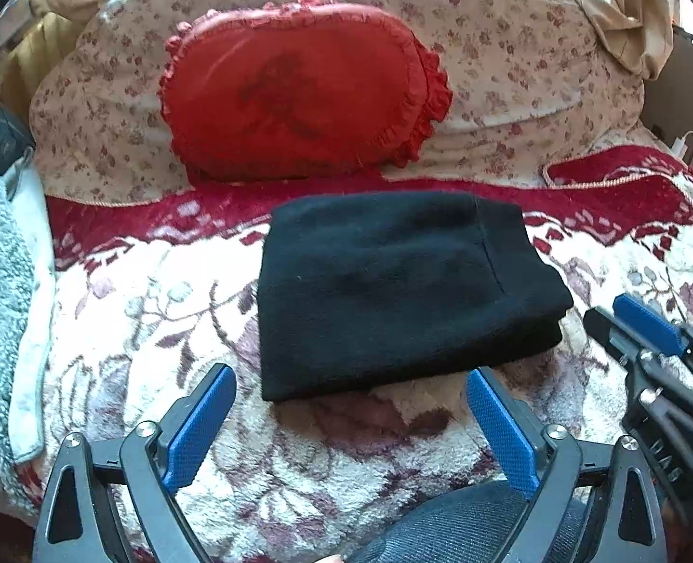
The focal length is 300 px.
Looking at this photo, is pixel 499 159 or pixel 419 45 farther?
pixel 499 159

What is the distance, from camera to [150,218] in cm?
33.5

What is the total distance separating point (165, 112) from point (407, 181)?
1.213ft

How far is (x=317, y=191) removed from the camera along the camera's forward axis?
34.7 cm

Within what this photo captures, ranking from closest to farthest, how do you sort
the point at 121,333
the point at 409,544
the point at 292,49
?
the point at 409,544, the point at 121,333, the point at 292,49

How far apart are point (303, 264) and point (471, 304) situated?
0.107 meters

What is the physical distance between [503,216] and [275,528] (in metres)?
0.282

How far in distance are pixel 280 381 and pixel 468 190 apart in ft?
1.046

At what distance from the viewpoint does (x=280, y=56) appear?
296 millimetres

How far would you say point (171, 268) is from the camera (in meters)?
0.255

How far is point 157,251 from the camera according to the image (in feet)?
0.873

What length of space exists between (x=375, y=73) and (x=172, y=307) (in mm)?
366

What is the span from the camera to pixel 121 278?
254 mm

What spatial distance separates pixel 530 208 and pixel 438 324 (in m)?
0.269

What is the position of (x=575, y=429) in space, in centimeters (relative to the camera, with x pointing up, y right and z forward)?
(-10.8, 17.0, 15.1)

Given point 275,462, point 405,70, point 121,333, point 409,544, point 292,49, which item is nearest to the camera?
point 409,544

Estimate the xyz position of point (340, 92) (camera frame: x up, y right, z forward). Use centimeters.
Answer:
(24.6, -0.8, 33.3)

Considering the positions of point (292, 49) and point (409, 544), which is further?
point (292, 49)

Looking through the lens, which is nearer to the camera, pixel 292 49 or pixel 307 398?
pixel 307 398

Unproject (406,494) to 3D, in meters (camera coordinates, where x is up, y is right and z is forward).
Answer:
(-0.127, 0.035, 0.142)

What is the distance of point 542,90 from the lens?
1.373 ft

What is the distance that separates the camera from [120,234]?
326 millimetres

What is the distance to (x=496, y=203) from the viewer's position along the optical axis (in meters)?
0.225
